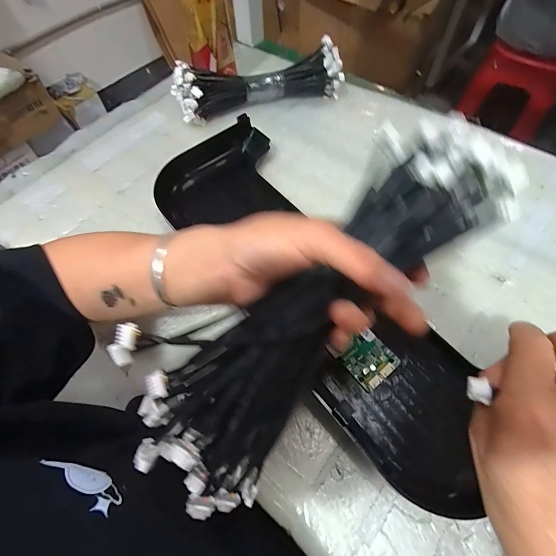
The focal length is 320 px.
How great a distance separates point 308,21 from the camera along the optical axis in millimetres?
1361

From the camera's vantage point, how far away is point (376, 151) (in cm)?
19.0

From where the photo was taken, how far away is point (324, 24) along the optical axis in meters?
1.333

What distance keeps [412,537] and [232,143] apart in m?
0.487

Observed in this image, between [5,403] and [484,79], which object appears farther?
[484,79]

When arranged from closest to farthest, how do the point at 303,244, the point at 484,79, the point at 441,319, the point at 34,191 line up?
1. the point at 303,244
2. the point at 441,319
3. the point at 34,191
4. the point at 484,79

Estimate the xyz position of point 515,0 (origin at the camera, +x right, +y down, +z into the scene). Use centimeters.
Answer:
(85.0, -99.5, 114.7)

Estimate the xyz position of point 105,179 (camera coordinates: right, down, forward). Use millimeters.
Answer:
(-251, -142, 465)

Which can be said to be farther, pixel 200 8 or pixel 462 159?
pixel 200 8

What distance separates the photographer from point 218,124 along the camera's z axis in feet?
1.742

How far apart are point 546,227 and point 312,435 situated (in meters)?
0.387

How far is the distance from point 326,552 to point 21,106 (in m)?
1.597

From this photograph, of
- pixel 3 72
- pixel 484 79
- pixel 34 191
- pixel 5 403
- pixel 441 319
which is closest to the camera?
pixel 5 403

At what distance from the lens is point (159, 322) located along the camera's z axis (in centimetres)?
36.1

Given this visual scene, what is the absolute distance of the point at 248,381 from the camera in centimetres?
18.8

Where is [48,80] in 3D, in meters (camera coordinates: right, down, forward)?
(-1.050, -0.902, 1.466)

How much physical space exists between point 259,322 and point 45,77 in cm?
187.2

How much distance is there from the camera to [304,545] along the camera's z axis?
26.9cm

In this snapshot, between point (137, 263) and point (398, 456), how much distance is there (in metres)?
0.279

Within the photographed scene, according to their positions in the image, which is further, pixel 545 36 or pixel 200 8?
pixel 545 36

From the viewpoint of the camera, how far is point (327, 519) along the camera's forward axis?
0.271m

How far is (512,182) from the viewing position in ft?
0.541

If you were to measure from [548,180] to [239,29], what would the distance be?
64.0 centimetres
